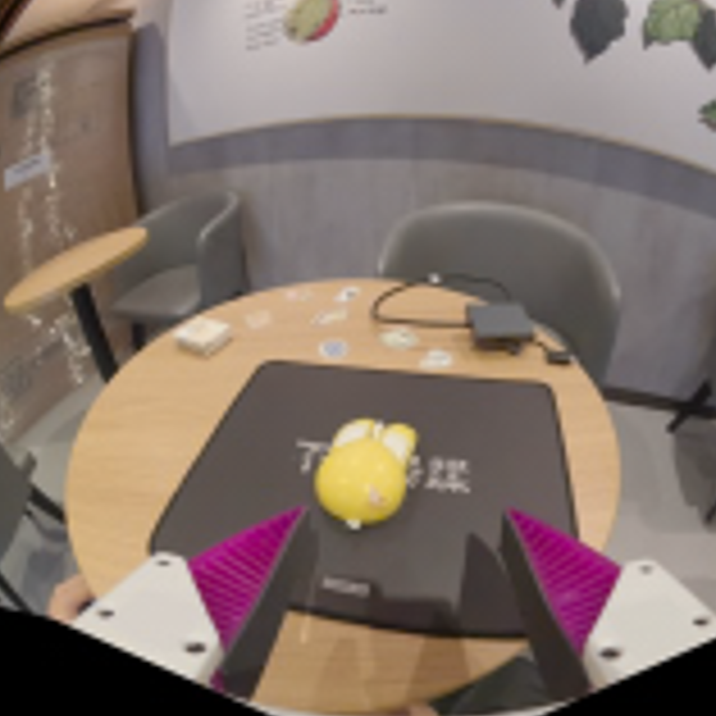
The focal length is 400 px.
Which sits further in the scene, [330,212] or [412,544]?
[330,212]

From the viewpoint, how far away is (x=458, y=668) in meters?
0.169

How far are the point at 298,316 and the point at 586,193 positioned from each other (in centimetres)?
112.5

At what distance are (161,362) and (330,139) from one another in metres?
1.240

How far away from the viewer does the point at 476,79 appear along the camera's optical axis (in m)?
1.006

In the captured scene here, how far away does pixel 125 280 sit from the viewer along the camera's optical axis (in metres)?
1.665

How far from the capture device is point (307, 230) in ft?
5.367

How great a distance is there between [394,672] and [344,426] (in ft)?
0.684

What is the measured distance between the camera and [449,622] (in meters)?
0.192

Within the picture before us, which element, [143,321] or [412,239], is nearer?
[412,239]

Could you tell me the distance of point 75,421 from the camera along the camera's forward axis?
1.642m

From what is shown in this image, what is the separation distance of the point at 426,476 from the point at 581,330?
2.857ft

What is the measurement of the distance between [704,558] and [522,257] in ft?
3.789

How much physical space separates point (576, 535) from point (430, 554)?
0.342 feet

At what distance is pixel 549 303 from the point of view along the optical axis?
1.079 metres

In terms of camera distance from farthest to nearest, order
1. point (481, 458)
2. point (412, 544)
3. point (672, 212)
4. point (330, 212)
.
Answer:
point (330, 212) → point (672, 212) → point (481, 458) → point (412, 544)

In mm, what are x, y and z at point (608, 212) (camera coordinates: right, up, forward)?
(828, 509, 1090)

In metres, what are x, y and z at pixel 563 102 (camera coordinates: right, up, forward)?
(0.606, 0.814, 0.930)

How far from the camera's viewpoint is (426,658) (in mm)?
177

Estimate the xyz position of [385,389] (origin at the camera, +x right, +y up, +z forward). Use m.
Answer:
(0.026, -0.030, 0.378)

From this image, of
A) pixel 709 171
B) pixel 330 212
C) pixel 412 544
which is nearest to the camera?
pixel 412 544

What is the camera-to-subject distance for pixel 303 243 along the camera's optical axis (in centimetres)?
168.2

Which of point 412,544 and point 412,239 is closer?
point 412,544
